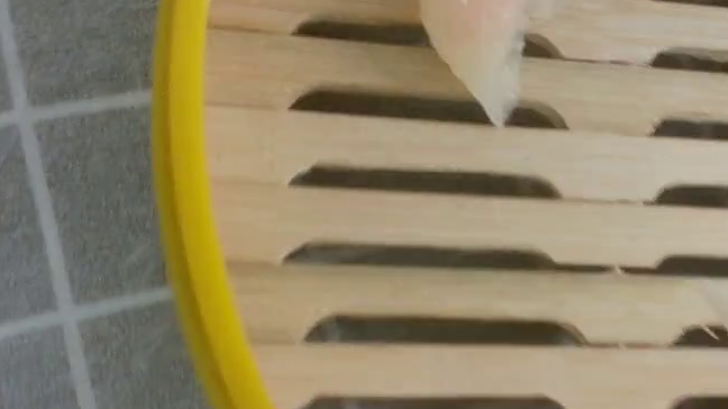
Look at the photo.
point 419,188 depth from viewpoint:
19.6 centimeters
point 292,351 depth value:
18.2 centimeters
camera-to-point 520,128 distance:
20.0 centimeters
